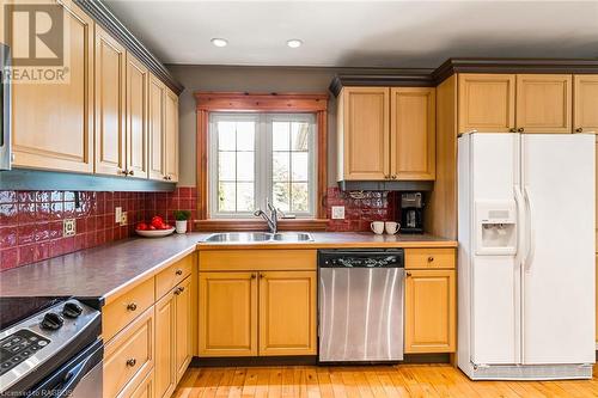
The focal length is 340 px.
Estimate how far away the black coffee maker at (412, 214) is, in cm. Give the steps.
Opposite edges: (412, 192), (412, 232)
Actual span ≈ 35.1 cm
Span in the image = 232 - 192 = 40 px
Depth = focal length * actual span / span in the image = 340 * 35.1 / 40 = 298.4 cm
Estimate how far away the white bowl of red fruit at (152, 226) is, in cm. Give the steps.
Opposite edges: (135, 230), (175, 229)
Actual span ≈ 32.9 cm
Span in the image = sqrt((175 - 135)^2 + (230 - 229)^2) = 40 px
Depth = focal length * actual span / span in the image = 340 * 32.9 / 40 = 279.6 cm
